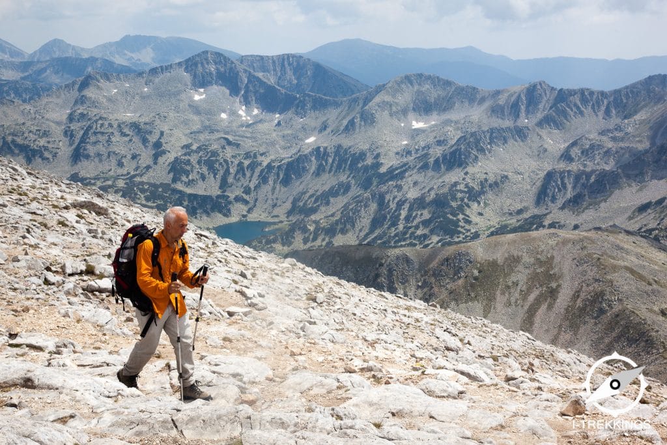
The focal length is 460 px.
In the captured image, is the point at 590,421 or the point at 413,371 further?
the point at 413,371

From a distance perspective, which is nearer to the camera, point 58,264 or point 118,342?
point 118,342

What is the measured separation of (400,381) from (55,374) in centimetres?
1012

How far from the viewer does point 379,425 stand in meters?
10.9

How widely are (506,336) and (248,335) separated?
95.9ft

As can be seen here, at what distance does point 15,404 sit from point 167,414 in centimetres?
303

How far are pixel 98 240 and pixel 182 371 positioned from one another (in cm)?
1819

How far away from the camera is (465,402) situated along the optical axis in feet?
43.7

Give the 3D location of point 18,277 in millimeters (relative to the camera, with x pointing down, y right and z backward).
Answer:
(2169, -12485, -18172)

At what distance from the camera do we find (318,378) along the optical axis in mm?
14180

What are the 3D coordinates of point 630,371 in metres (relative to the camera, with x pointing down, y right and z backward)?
(5.32, 10.62, -16.41)

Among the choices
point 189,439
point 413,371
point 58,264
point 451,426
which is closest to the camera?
point 189,439

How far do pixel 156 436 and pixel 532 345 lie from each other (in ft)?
130

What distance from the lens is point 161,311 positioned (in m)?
11.0

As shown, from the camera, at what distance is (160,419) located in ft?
31.0

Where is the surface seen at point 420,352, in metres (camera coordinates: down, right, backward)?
(6.10, 4.07, -21.47)

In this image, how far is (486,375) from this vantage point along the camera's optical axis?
18.9 m

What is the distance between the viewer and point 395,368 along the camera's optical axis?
17.7 meters

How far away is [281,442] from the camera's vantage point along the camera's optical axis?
9070mm

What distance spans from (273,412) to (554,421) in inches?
291

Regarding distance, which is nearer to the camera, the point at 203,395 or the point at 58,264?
the point at 203,395

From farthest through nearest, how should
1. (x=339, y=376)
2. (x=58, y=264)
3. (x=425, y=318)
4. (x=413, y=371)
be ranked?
1. (x=425, y=318)
2. (x=58, y=264)
3. (x=413, y=371)
4. (x=339, y=376)

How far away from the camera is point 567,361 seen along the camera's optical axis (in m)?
38.8
